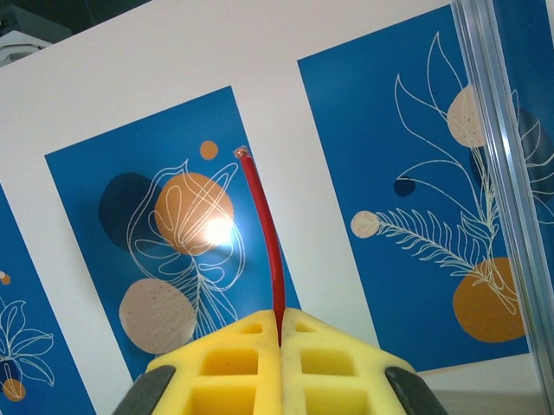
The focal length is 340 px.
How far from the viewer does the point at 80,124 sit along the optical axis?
0.663 m

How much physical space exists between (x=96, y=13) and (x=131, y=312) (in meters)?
3.247

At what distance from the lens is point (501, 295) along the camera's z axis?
595 millimetres

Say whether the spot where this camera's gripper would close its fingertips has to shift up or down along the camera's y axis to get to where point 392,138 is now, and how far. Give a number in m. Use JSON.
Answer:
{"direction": "up", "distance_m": 0.151}

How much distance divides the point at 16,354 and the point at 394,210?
0.900 metres

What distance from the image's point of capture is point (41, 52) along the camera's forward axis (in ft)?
2.129

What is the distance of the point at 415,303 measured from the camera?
0.621 m

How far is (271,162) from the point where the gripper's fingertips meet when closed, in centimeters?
53.6

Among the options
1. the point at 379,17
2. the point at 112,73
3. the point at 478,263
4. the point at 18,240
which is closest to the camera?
the point at 379,17

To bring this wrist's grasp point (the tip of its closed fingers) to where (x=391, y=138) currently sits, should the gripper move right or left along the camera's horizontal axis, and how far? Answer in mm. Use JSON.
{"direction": "right", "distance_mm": 197}

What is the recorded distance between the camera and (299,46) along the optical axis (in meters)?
0.576

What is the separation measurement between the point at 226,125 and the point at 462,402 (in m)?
0.686

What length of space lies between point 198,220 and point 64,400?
56.5 centimetres

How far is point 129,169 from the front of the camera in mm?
663

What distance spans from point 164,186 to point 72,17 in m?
3.313

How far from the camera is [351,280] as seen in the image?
24.89 inches

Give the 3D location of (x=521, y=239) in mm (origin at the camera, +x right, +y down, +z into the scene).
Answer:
(404, 53, 552)

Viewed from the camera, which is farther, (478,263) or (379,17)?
(478,263)

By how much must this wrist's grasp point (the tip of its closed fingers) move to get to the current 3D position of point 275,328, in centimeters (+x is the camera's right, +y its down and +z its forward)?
(-0.1, -0.5, -1.4)

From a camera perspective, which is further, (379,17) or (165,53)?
(165,53)

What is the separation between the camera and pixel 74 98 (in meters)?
0.656

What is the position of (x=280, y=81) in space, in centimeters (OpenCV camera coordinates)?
(0.8, -21.9, 59.1)

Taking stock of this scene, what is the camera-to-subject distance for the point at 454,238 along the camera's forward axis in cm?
59.0

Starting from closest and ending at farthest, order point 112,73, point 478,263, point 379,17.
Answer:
1. point 379,17
2. point 478,263
3. point 112,73

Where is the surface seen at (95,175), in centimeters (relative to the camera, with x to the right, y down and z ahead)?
(-35.9, -6.3, 67.7)

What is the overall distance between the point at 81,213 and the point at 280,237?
1.358ft

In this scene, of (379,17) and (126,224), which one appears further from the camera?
(126,224)
